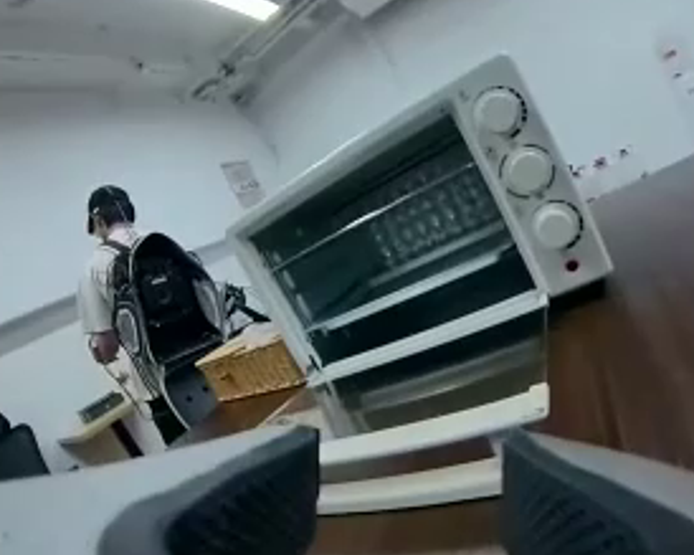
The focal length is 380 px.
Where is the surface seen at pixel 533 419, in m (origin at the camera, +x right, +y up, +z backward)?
(0.097, -0.078, -0.184)

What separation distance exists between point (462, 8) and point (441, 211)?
3.545 meters

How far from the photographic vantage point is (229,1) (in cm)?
232.3

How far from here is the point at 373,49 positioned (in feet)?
11.707

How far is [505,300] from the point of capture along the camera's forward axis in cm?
39.7

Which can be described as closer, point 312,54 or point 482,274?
point 482,274

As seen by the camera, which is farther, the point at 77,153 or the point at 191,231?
the point at 191,231

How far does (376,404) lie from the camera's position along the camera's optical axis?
410 mm

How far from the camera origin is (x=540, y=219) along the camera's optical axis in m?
0.329

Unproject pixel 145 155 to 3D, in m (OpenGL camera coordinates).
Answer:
(-1.795, 1.029, -3.148)

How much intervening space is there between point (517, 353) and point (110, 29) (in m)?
3.673

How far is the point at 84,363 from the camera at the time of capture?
2305 mm

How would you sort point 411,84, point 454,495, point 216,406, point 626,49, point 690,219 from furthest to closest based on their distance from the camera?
point 411,84 → point 626,49 → point 216,406 → point 690,219 → point 454,495

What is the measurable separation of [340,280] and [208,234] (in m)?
3.156

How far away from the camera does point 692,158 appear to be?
56.7 centimetres

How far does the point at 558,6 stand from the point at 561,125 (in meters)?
1.130

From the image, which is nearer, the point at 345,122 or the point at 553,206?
the point at 553,206

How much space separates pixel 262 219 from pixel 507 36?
360.8 cm

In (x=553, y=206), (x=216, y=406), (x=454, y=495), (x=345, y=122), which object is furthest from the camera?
(x=345, y=122)

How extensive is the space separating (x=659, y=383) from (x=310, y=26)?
4.615 m

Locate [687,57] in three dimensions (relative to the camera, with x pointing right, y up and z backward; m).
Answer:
(2.956, 1.938, -2.225)

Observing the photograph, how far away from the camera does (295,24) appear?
10.908ft

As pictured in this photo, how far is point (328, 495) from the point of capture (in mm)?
280
